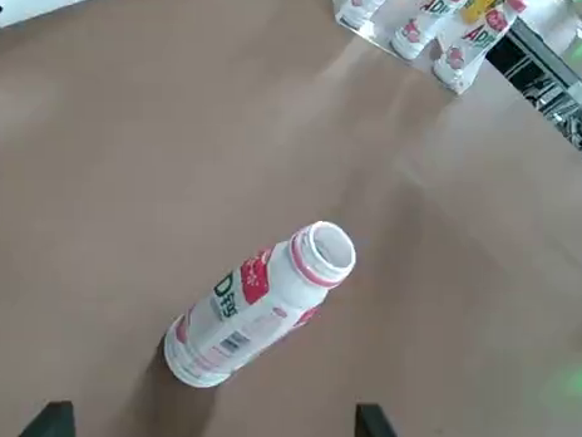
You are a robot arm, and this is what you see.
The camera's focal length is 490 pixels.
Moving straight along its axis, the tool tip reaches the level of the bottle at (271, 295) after 15 cm.
